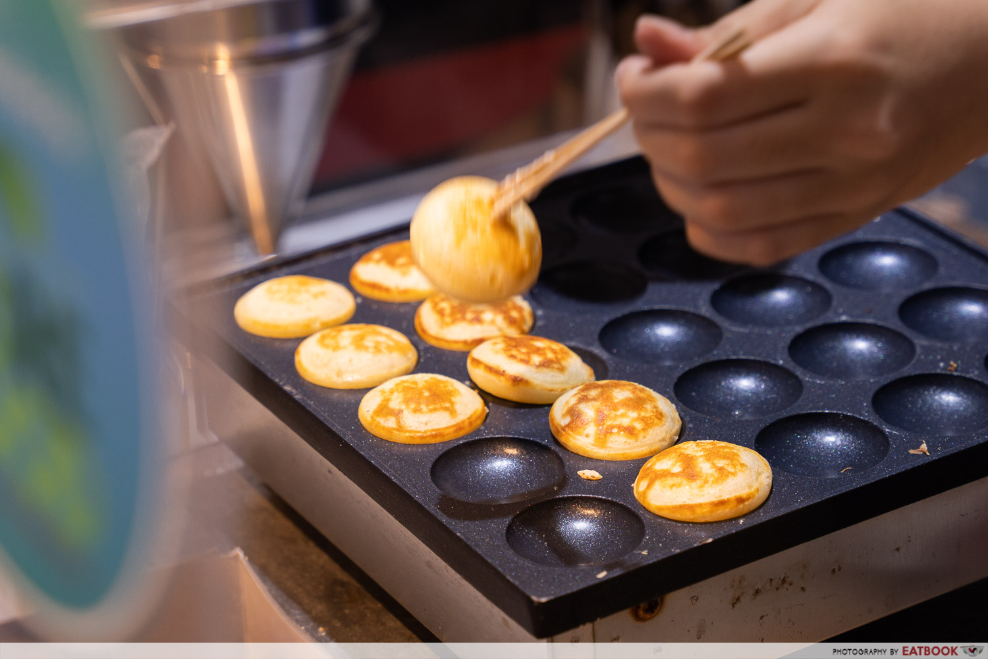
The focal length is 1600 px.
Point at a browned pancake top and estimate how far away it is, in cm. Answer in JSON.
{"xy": [478, 312], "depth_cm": 68.9}
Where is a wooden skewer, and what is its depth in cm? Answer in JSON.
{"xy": [590, 138], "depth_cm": 51.2}
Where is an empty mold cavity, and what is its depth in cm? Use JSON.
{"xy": [822, 445], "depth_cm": 62.0}
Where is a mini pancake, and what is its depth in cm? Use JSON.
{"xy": [703, 481], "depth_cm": 56.4}
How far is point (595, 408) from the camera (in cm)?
61.1
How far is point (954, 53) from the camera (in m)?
0.524
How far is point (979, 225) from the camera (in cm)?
88.7
